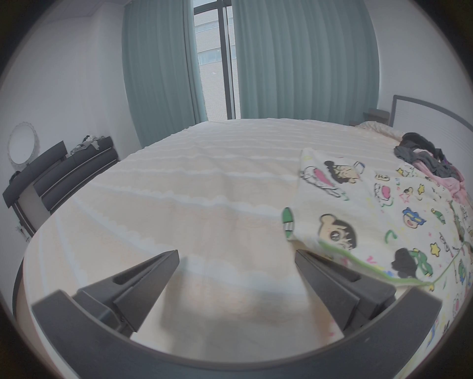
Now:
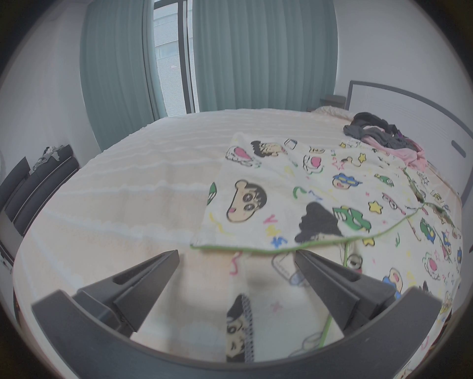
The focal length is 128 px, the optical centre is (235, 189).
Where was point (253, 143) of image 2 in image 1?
[326, 164]
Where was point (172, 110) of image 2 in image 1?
[213, 114]
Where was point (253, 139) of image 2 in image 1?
[325, 158]
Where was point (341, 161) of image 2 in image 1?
[404, 191]
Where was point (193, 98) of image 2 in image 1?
[235, 103]
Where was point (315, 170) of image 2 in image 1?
[387, 202]
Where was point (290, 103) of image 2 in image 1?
[333, 116]
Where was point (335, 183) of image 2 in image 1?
[405, 220]
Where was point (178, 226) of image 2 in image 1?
[252, 267]
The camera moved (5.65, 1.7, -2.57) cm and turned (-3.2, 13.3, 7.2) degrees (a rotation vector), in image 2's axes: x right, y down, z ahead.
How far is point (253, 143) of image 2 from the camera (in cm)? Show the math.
In image 1: (326, 164)
Lens distortion: too large to triangulate
Depth by eye ≈ 20.6 cm
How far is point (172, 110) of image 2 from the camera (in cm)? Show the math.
In image 1: (213, 114)
Lens distortion: too large to triangulate
Depth by eye ≈ 128.7 cm
